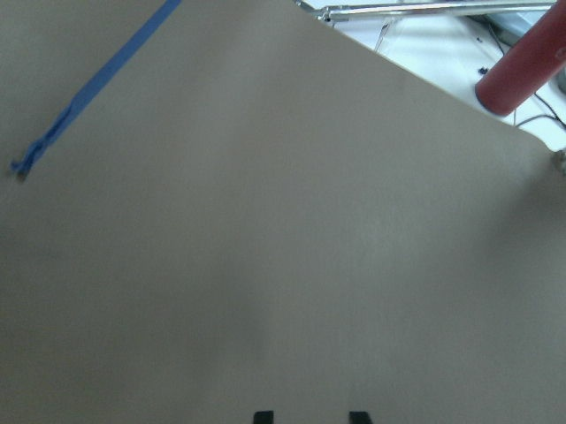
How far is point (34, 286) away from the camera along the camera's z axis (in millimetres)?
203

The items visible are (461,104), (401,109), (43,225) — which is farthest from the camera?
(461,104)

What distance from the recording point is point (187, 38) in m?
0.31

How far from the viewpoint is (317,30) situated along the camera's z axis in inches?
14.51

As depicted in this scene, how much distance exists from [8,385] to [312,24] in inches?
13.58

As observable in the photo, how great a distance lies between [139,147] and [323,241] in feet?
0.43

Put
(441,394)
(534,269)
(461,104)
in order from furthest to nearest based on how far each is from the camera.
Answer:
(461,104) → (534,269) → (441,394)

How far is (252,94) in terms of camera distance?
0.31 m

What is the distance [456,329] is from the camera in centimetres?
26.8

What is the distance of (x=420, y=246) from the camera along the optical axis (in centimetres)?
29.2

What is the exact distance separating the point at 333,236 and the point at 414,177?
9.4 cm

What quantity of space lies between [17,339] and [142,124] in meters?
0.14

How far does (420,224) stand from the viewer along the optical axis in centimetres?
30.1

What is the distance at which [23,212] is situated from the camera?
0.22 m

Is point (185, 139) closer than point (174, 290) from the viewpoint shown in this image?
No

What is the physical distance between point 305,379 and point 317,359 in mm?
13

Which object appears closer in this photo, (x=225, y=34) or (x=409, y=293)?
(x=409, y=293)

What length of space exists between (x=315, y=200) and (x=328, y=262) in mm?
46

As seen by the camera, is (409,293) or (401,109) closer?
(409,293)

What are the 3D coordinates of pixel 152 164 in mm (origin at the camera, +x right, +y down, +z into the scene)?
(-81, -31, 255)

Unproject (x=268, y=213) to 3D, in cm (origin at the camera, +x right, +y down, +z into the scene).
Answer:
(-1.0, -0.1, 26.5)

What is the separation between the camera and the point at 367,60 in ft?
1.22

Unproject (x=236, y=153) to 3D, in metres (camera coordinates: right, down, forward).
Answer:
(-0.032, -0.042, 0.279)
